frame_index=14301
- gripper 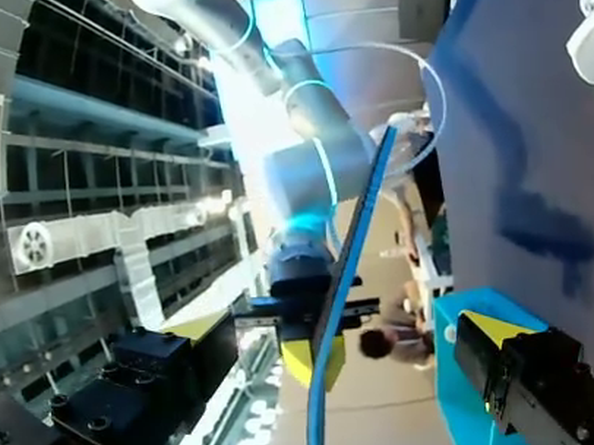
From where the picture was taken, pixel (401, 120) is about 170.8 centimetres away.
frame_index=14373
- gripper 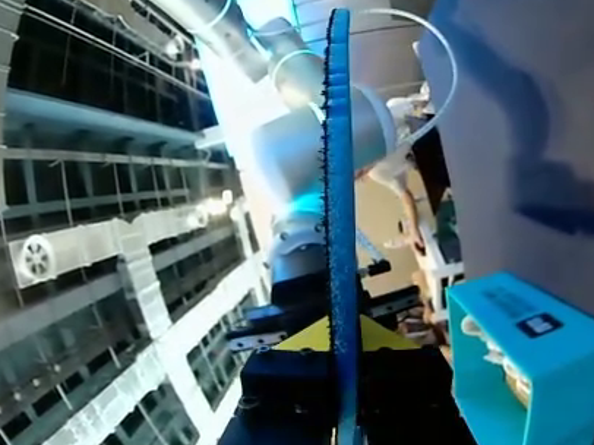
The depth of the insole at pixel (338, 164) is 8.2 centimetres.
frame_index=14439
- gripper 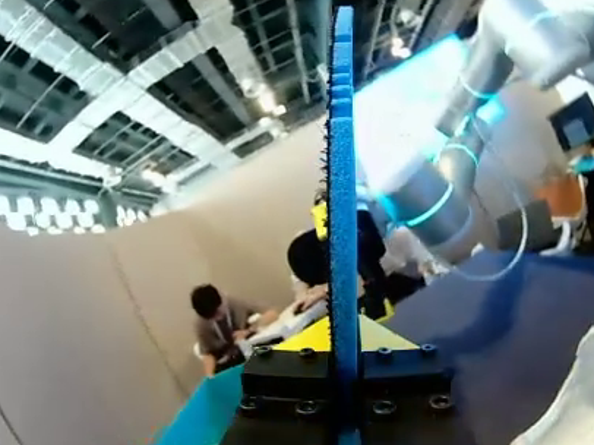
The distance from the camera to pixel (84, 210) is 659.9 centimetres.
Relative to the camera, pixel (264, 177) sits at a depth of 250.7 centimetres.
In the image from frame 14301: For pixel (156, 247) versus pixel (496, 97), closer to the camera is pixel (496, 97).
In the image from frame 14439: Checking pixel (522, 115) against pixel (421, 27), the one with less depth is pixel (522, 115).
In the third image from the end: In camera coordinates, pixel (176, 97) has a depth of 650.5 centimetres.
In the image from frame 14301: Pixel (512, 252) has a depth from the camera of 47.2 centimetres.
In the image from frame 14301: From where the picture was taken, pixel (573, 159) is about 25.9 centimetres away.
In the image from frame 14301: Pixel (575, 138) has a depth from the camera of 24.7 centimetres.
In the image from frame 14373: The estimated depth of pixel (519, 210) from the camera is 43.8 centimetres.
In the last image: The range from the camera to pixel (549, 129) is 194.7 centimetres.
